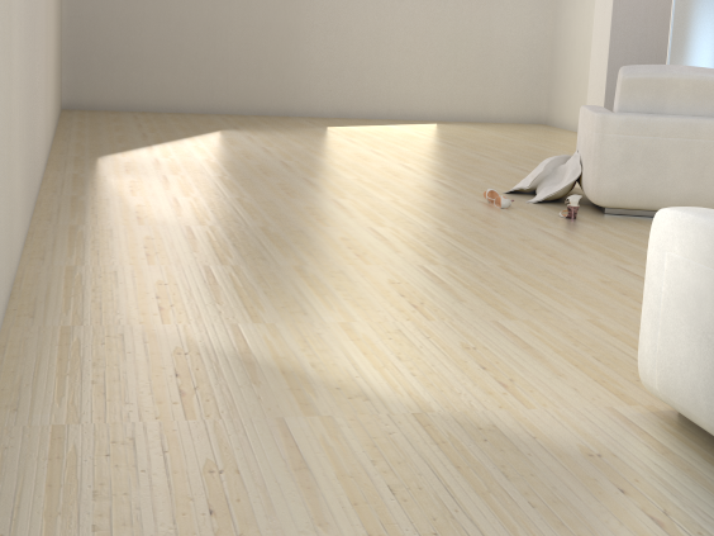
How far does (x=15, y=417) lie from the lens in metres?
2.74

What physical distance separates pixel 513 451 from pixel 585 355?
92 centimetres

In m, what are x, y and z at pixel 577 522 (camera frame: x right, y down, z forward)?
(0.45, 0.52, 2.31)

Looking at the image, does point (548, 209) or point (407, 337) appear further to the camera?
point (548, 209)

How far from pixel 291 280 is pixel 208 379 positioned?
1.28 metres

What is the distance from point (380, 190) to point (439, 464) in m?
4.41

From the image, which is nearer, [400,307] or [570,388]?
[570,388]

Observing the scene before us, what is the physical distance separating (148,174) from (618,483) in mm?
5074

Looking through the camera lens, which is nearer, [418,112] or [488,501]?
[488,501]

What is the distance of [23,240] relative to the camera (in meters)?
4.69

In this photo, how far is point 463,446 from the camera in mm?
2699

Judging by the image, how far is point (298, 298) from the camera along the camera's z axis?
4.07 meters

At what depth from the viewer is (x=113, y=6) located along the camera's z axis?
37.9ft

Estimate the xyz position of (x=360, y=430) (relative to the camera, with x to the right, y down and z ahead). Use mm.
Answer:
(8, 397, 2773)

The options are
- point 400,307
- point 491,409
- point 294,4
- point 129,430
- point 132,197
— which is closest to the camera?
point 129,430

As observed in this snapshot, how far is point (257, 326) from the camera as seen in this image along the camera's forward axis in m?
3.67

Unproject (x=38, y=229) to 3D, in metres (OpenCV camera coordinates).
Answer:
(-1.45, -0.17, 5.10)

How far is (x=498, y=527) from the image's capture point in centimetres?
227

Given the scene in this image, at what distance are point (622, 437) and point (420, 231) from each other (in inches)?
112

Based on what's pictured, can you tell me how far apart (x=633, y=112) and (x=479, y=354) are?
3259 millimetres

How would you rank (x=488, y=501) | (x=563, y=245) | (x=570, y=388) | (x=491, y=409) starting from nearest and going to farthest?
(x=488, y=501) < (x=491, y=409) < (x=570, y=388) < (x=563, y=245)

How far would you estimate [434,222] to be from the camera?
584 cm

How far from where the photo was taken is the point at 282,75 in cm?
1209
